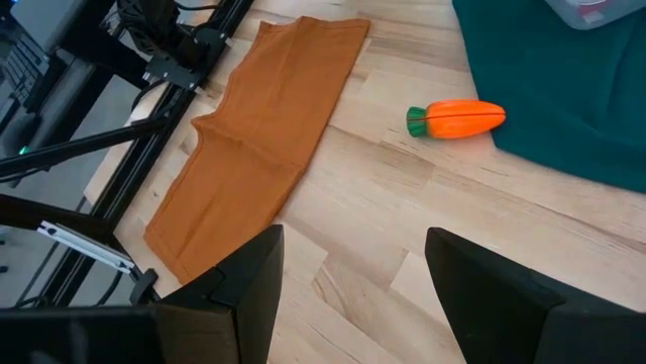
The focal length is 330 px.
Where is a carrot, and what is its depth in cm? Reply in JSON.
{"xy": [459, 117], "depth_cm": 31.4}
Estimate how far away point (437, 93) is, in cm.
37.3
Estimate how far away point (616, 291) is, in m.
0.245
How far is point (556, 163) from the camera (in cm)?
28.7
